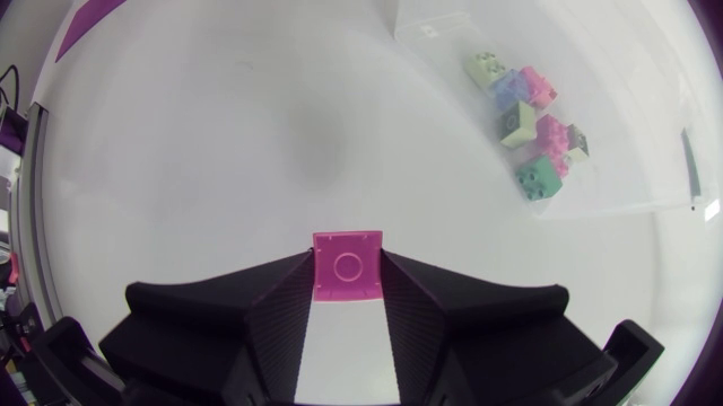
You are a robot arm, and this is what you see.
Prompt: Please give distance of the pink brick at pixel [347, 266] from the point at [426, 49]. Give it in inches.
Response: around 8.7 in

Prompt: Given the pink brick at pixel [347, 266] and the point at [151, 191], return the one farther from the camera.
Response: the point at [151, 191]

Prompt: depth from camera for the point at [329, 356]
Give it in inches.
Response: around 5.7 in

